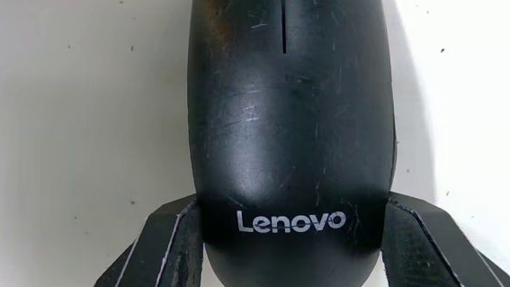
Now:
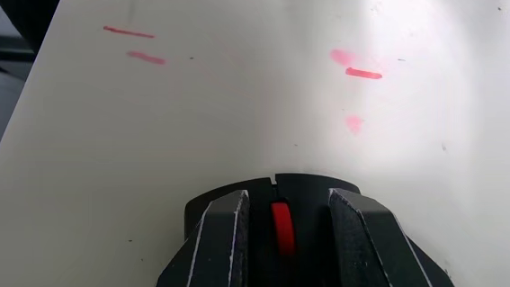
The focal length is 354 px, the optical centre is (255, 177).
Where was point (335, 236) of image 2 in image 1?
on the gripper
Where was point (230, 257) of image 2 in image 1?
on the gripper
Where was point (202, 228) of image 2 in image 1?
on the gripper
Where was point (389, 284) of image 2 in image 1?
on the gripper
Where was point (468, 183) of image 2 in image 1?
out of view
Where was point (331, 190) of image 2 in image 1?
on the gripper
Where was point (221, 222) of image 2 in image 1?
on the gripper
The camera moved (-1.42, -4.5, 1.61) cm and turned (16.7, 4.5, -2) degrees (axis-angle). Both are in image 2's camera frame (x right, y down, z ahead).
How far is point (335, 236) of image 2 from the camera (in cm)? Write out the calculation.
Same point in image 1: it moves with the camera, so can't triangulate
Depth ≈ 9.1 cm
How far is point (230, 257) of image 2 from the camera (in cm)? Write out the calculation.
Same point in image 1: it moves with the camera, so can't triangulate
Depth ≈ 6.5 cm
